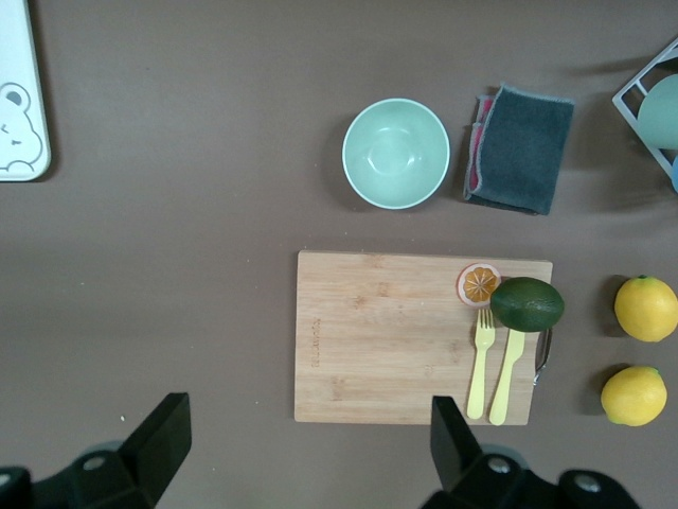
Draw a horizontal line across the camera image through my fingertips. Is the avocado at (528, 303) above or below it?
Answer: In the camera image, the avocado at (528, 303) is above the fingertips.
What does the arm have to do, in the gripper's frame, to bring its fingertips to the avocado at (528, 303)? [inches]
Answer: Shift 9.1 inches right, 1.2 inches down and 12.1 inches forward.
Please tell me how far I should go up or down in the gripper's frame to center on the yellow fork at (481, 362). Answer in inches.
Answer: The gripper should go 4.9 inches down.
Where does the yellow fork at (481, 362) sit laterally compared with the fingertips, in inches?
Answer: Around 7.9 inches right.
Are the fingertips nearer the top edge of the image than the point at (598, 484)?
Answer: Yes.
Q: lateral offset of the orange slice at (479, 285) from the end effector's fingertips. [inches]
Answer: Maybe 7.5 inches right.
